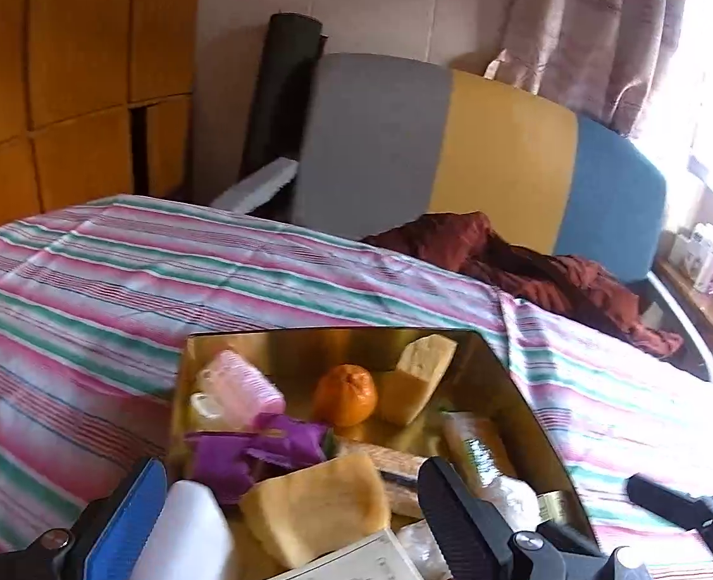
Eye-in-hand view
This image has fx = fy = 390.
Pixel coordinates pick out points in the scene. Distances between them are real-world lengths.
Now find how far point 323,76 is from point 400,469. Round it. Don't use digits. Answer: one hundred five centimetres
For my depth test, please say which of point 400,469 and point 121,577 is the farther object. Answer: point 400,469
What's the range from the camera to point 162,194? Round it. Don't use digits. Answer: one hundred eighteen centimetres
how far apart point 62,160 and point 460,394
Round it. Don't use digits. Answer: ninety-eight centimetres
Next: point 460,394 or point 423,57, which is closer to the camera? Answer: point 460,394
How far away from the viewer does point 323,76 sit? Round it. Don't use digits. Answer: one hundred centimetres
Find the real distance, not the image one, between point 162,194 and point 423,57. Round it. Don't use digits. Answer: ninety-nine centimetres
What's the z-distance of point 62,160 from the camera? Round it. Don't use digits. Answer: seventy-two centimetres
